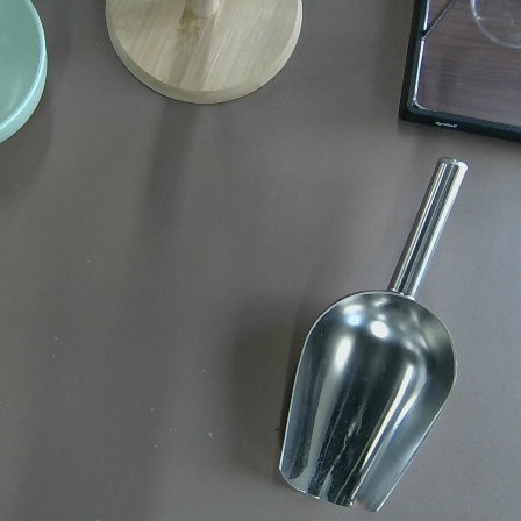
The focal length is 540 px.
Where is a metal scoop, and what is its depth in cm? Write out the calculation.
Location: (371, 412)
Endpoints: (320, 500), (464, 162)
Size in the image = √((464 − 320)² + (500 − 162)²) = 367 px
Physical size ≈ 24.0 cm
Distance = focal length × physical size ÷ size in the image = 540 × 24.0 ÷ 367 = 35.3 cm
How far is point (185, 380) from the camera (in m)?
0.376
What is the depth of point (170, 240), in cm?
39.1
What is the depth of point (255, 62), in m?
0.404
